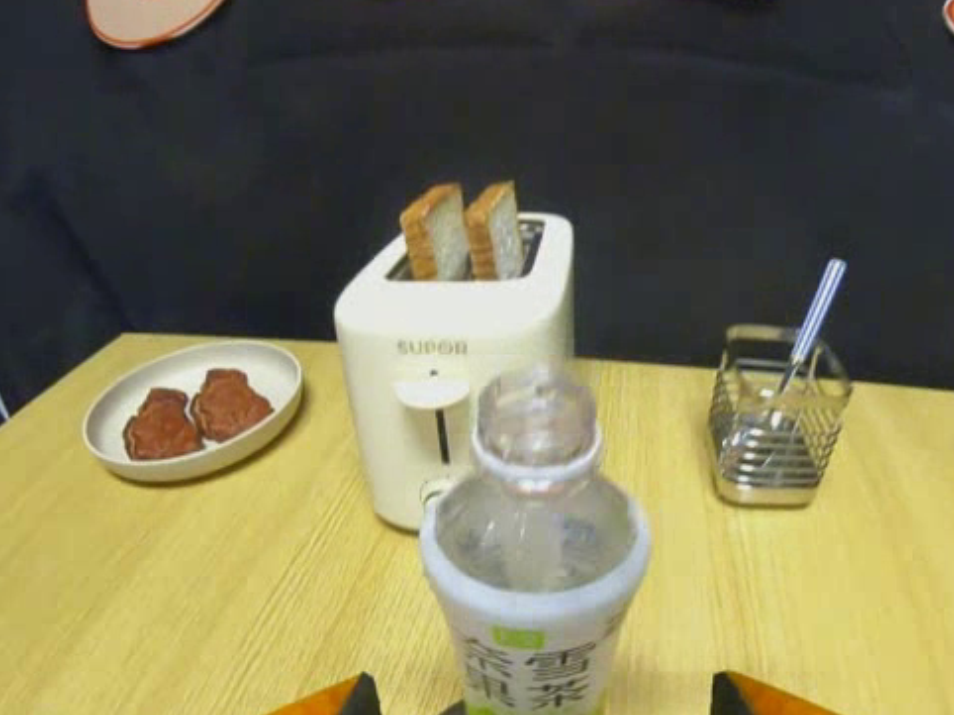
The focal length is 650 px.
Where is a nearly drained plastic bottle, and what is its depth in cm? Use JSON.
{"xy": [533, 591], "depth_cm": 13.5}
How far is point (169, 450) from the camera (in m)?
0.42
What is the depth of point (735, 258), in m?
0.54
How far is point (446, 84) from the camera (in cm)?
49.0
